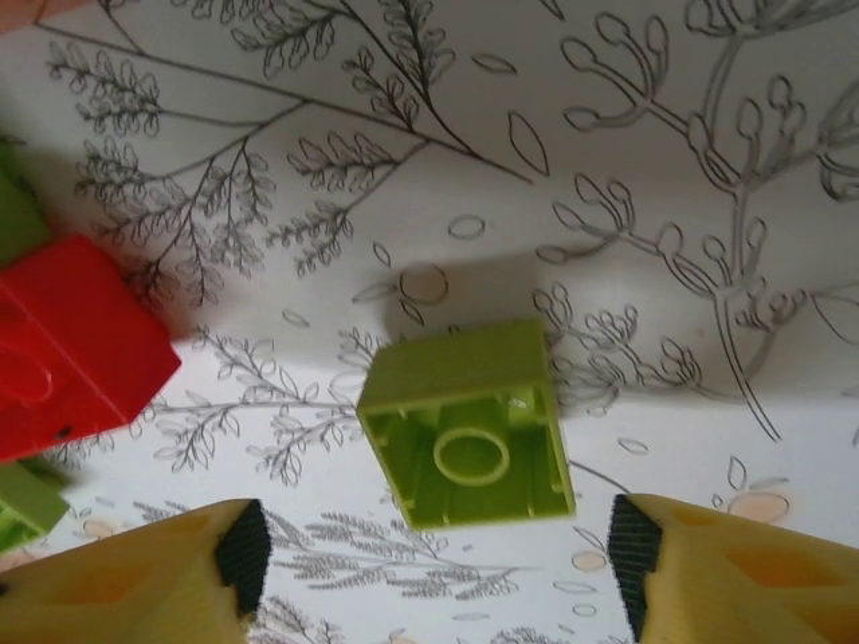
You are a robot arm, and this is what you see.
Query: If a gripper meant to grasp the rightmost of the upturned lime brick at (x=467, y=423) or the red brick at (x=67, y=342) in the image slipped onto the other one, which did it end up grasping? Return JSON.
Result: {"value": "the red brick"}
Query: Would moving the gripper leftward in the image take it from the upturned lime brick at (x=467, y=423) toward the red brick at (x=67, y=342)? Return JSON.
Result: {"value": "yes"}
